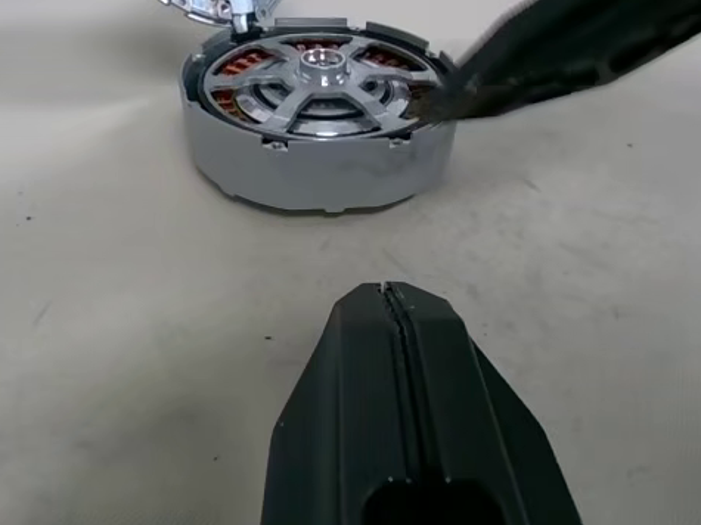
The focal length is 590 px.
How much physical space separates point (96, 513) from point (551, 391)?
4.00 inches

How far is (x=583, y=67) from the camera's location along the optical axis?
11.1cm

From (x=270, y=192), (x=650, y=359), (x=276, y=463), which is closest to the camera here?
(x=276, y=463)

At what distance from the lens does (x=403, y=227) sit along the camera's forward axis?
0.585 ft

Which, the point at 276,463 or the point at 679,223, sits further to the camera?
the point at 679,223

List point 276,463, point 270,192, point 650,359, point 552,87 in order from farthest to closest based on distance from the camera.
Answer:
point 270,192 → point 650,359 → point 552,87 → point 276,463

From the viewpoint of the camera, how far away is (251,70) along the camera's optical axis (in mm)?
196

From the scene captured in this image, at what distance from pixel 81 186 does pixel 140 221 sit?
0.028 m

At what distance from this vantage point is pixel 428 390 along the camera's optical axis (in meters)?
0.067

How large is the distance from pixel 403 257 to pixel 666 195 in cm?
9.9

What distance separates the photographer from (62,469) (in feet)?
0.378

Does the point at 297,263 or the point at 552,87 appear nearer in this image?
the point at 552,87

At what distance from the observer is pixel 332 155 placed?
16.1 cm

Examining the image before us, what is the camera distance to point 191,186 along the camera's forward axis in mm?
187

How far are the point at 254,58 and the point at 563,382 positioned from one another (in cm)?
14.8

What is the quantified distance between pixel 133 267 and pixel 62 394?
0.136 feet

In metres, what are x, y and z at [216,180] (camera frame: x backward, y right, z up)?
(-0.180, -0.042, 0.026)

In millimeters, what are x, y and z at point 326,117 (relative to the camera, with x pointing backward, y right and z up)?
(-179, -7, 45)

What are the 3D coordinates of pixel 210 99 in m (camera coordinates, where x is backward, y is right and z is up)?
(-0.178, -0.043, 0.051)

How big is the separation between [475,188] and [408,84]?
0.042 meters

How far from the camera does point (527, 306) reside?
0.158 m

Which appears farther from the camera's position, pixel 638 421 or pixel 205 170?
pixel 205 170

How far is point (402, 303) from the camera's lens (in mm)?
85
